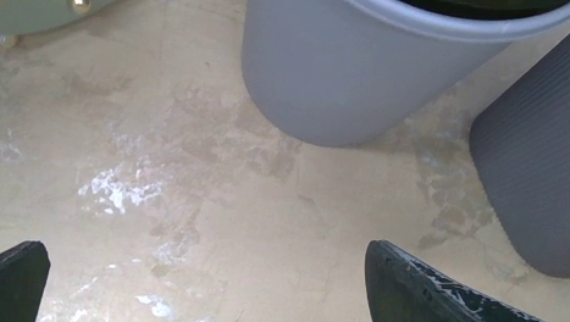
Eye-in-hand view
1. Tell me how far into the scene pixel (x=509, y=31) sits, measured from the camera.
Approximately 30.8 centimeters.
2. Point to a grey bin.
(x=346, y=62)
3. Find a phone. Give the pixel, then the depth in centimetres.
No phone in view.
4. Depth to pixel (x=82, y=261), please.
Approximately 47.3 centimeters.
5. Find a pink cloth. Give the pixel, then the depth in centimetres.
Pink cloth not visible.
